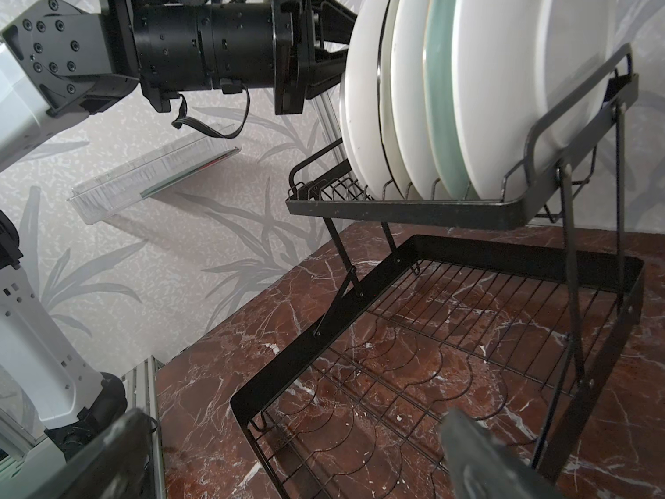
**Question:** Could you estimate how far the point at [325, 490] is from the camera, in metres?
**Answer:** Close to 0.324 metres.

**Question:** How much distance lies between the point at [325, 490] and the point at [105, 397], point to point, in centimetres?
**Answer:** I'd say 32.8 centimetres.

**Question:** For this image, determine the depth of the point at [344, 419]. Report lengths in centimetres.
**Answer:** I'd estimate 38.8 centimetres.

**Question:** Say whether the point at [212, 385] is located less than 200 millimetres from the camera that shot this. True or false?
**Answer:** false

